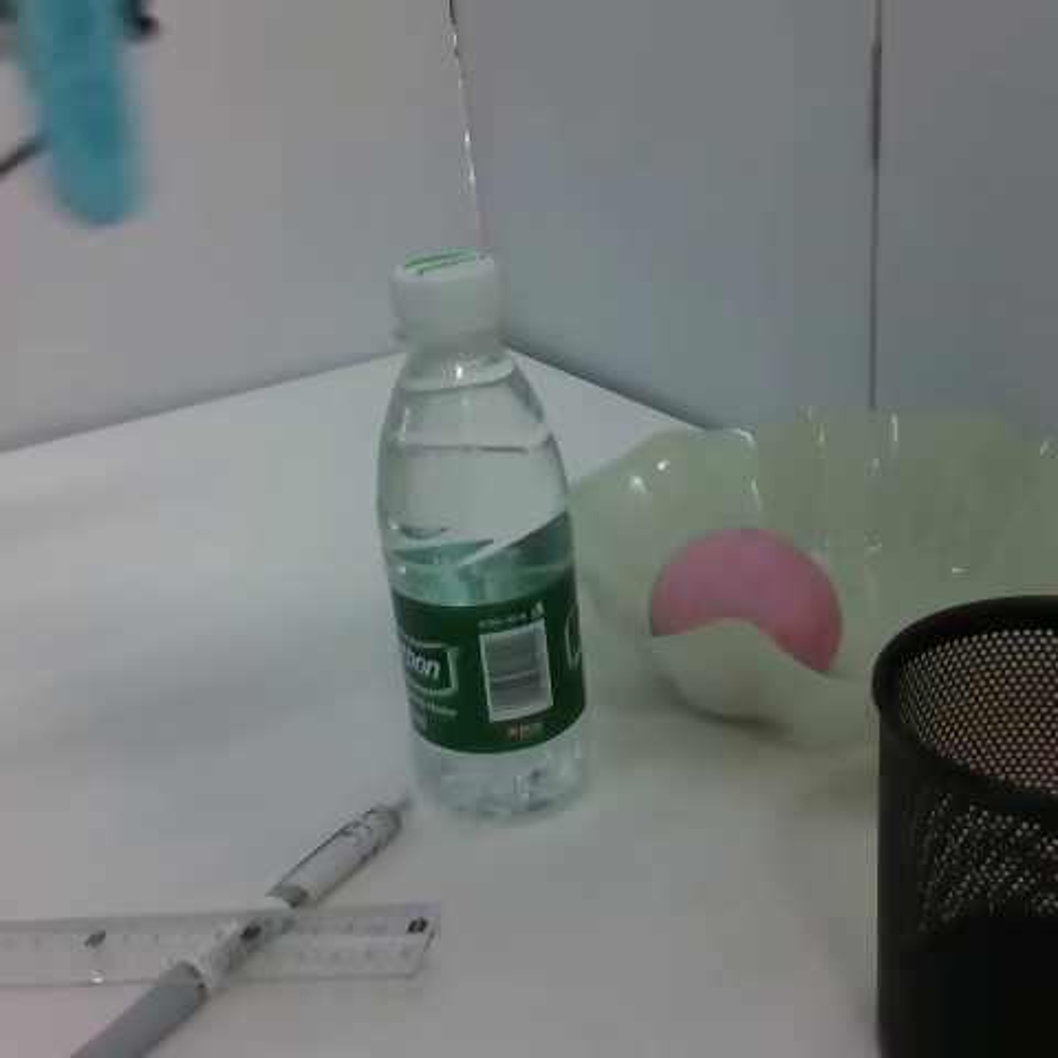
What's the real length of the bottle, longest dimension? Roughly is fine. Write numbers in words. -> One hundred eighty-two millimetres.
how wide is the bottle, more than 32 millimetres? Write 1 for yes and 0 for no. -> 1
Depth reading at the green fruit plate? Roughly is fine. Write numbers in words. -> Five hundred sixty-one millimetres.
